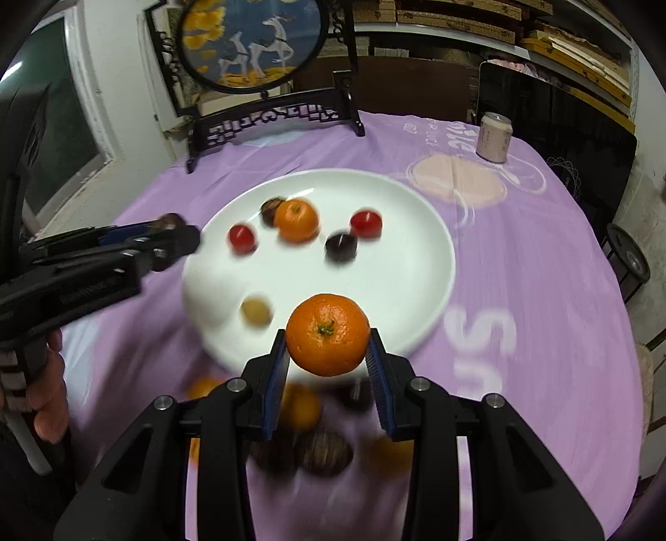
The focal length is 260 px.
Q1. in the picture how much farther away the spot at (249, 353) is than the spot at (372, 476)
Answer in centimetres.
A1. 5.7 cm

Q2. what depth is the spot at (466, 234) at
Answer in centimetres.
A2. 26.3 cm

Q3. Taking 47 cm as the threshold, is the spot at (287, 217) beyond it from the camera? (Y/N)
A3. N

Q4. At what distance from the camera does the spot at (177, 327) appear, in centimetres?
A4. 21.8 cm

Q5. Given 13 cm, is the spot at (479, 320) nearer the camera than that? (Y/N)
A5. N

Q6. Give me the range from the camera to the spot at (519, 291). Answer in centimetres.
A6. 20.5 cm

